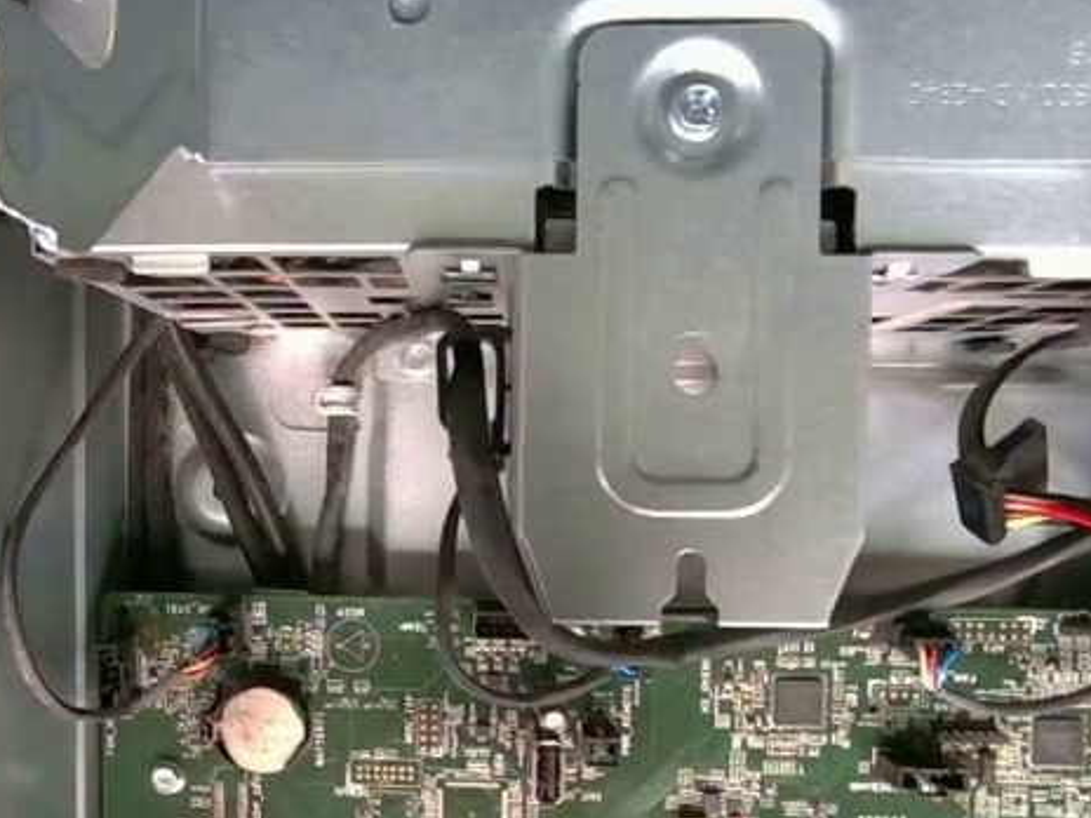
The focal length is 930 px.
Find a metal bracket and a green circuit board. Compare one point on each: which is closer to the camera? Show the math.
Metal bracket: at (690, 351), depth ≈ 12.9 cm
Green circuit board: at (720, 800), depth ≈ 21.2 cm
Compare the depths: 12.9 < 21.2
Closer to the camera: metal bracket
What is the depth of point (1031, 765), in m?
0.209
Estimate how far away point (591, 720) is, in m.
0.212
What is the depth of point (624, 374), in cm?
13.0
